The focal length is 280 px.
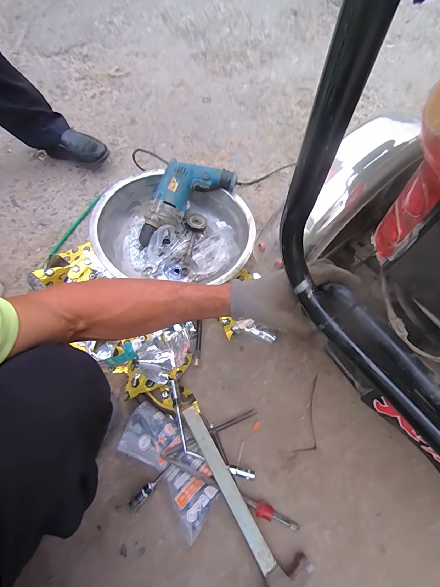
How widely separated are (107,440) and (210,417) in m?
0.217

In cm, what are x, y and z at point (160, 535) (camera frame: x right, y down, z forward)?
(-10.8, 44.1, 50.6)

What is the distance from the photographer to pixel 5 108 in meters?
0.769

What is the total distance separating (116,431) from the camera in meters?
0.580

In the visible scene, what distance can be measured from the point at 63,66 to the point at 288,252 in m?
1.621

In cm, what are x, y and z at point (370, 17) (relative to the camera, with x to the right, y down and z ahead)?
(7.8, -14.4, 14.4)

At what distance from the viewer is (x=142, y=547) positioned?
50.2 centimetres

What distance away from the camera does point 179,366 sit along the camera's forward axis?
23.71 inches

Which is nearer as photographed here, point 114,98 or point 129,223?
point 129,223

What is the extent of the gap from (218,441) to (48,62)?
173.8 centimetres

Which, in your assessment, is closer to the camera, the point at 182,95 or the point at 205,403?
the point at 205,403

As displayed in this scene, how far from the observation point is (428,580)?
0.469 meters

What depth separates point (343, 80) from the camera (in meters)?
0.170

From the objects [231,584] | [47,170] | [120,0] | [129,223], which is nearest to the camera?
[231,584]

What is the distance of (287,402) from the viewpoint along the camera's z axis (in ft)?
1.948

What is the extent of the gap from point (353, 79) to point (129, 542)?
719 mm

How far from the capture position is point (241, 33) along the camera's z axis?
4.333ft

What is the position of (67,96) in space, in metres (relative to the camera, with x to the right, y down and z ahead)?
(-0.618, -0.801, 1.126)

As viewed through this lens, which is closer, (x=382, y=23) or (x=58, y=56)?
(x=382, y=23)

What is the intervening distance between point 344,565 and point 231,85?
4.742 feet

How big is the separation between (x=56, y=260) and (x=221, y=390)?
0.584 meters

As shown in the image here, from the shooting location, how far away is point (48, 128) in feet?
2.752

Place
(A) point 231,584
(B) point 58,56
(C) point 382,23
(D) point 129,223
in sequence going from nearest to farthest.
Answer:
(C) point 382,23 < (A) point 231,584 < (D) point 129,223 < (B) point 58,56
